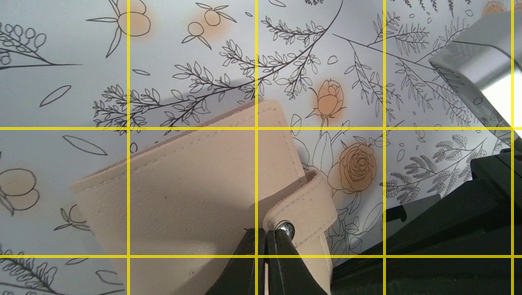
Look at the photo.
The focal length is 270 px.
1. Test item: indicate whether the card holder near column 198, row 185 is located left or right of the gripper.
left
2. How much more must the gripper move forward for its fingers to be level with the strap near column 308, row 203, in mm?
15
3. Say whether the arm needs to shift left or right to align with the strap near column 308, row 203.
right
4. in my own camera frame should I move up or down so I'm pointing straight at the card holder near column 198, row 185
up
